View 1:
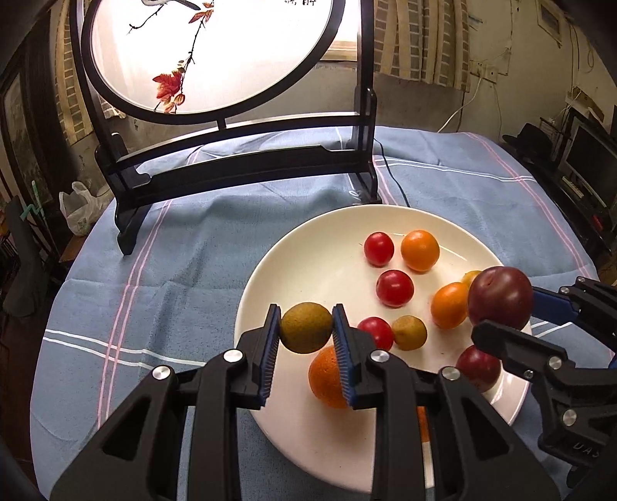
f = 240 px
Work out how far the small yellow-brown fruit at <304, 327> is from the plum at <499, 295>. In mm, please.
about 95 mm
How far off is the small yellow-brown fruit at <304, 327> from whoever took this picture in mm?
about 104 mm
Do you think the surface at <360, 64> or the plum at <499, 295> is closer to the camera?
the plum at <499, 295>
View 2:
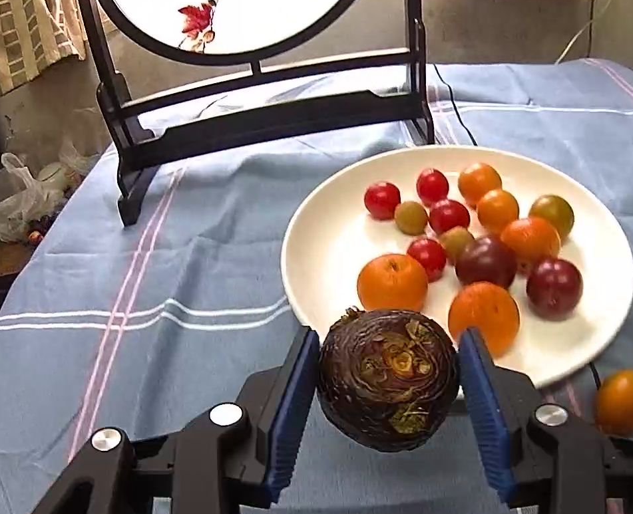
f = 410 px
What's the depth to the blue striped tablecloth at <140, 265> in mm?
about 358 mm
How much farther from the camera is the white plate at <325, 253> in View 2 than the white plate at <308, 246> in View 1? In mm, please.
94 mm
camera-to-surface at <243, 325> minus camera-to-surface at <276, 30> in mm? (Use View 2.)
about -76 mm
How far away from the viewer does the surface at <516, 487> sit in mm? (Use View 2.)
about 60 mm
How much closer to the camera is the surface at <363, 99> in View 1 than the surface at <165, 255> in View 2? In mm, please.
139 mm
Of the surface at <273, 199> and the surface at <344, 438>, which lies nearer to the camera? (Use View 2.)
the surface at <344, 438>
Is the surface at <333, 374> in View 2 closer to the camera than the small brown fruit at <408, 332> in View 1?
yes
